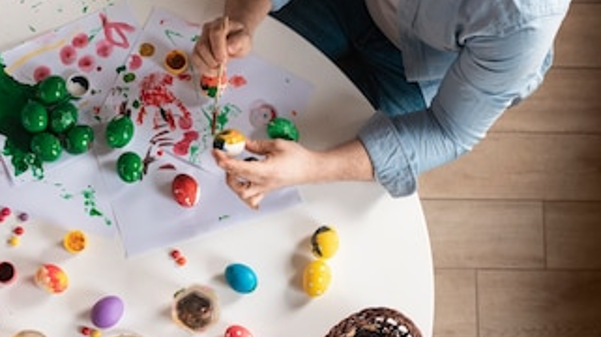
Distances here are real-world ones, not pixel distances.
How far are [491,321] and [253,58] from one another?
2.88ft

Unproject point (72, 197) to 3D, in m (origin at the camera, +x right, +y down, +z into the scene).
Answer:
(-0.30, 0.04, 1.31)

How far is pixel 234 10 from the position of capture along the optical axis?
136 centimetres

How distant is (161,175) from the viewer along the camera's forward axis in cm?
132

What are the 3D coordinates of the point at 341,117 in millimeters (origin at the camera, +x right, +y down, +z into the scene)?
(56, -69, 1349)

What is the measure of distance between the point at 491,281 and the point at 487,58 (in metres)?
0.81

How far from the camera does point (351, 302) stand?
51.4 inches

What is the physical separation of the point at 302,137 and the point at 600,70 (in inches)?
37.8

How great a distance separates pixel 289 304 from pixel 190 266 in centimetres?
14

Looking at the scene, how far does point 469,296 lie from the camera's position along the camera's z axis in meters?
1.97

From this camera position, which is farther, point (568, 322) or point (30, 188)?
point (568, 322)

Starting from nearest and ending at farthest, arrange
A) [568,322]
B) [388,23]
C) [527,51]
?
1. [527,51]
2. [388,23]
3. [568,322]

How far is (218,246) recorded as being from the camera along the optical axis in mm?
1304

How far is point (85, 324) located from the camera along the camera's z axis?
128cm

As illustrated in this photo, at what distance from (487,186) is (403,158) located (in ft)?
2.47

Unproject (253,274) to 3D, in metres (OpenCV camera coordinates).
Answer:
(-0.06, 0.14, 1.29)

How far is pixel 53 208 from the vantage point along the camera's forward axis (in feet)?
4.27

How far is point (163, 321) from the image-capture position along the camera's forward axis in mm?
1288

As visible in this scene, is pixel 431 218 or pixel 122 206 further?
pixel 431 218

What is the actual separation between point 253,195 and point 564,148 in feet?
3.14

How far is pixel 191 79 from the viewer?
4.42 ft

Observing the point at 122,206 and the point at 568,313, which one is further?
the point at 568,313

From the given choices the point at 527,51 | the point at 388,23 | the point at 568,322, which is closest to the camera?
the point at 527,51
